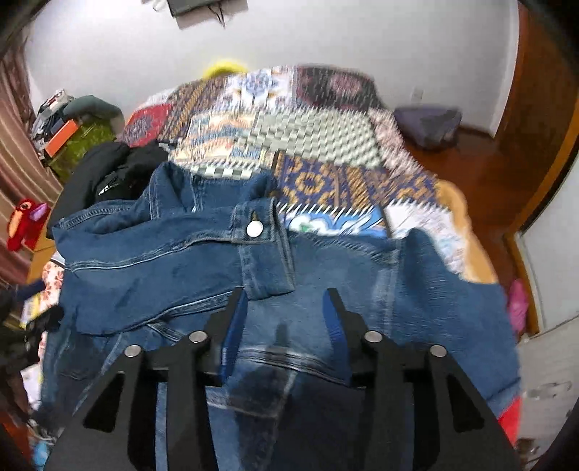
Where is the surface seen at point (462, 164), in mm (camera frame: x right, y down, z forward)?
(1134, -474, 1010)

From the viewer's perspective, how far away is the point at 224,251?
247mm

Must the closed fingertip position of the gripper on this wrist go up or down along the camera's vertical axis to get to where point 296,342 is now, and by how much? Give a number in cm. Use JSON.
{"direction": "down", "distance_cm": 3.9}

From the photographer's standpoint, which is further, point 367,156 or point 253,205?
point 367,156

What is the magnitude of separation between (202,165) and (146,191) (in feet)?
0.334

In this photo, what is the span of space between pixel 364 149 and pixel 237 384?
42.3 cm

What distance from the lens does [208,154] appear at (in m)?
0.343

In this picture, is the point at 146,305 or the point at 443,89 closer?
the point at 146,305

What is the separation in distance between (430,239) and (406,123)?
1.274 m

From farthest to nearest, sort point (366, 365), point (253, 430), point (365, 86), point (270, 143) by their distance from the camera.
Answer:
point (365, 86), point (270, 143), point (253, 430), point (366, 365)

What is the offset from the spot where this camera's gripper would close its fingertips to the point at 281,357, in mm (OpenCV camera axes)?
(-2, 46, 12)

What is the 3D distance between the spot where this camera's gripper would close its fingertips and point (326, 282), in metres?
0.071

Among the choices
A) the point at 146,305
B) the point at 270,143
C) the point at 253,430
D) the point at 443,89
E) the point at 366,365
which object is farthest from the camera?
the point at 443,89

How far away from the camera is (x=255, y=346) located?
0.530 feet

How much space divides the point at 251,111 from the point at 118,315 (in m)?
0.497

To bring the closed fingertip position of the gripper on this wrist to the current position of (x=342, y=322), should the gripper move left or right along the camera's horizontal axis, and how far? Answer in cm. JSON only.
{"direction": "right", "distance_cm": 2.5}

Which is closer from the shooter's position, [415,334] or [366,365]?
[366,365]

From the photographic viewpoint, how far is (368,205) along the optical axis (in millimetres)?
290

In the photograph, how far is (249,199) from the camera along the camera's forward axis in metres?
0.272

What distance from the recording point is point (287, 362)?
0.445ft

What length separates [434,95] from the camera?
41.05 inches

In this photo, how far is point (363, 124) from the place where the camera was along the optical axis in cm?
43.1

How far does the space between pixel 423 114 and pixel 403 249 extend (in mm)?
1299

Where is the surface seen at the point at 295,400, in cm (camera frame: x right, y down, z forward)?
(0.8, 10.1, 11.3)

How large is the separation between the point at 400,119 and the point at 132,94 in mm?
1789

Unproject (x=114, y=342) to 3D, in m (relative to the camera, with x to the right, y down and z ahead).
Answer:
(-0.189, 0.115, 0.179)

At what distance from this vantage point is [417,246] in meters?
0.148
